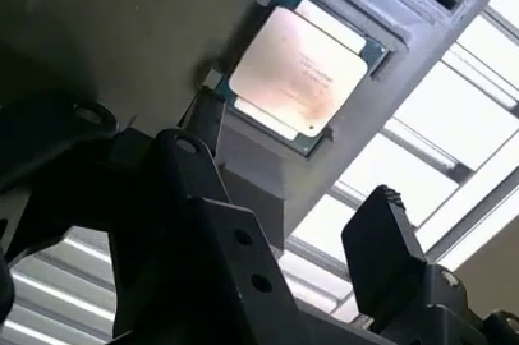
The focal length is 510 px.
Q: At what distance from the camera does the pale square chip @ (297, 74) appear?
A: 18.9 cm
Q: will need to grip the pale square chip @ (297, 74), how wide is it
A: 4.2 cm
